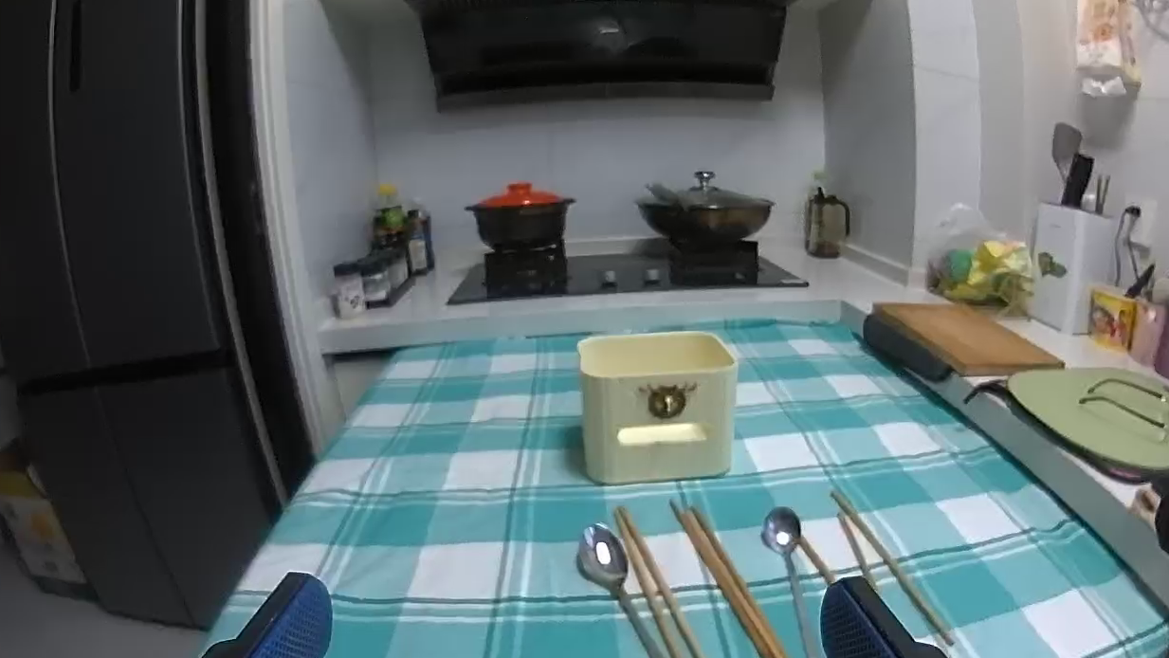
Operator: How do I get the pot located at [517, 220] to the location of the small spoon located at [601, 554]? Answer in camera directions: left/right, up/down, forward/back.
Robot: 0.143 metres right, 0.532 metres down and 0.728 metres back.
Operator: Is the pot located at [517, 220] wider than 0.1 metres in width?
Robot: Yes.
